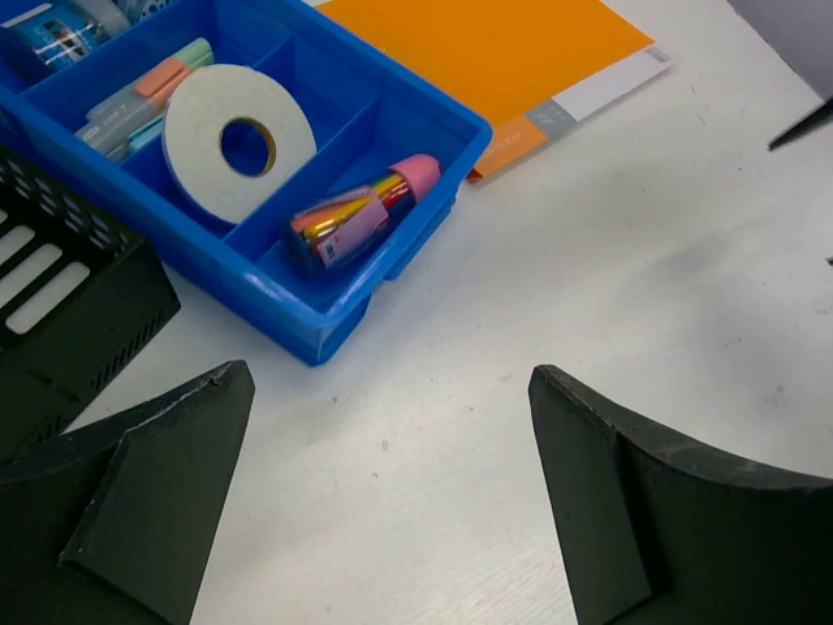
Along where the gripper points, the separation between its tips and the white tape roll @ x=241, y=143 is 27.8 centimetres.
Straight-line range from the fingertips to the blue tray @ x=430, y=130: 27.3 centimetres.
With the gripper as reference, the white tape roll @ x=241, y=143 sits to the left.
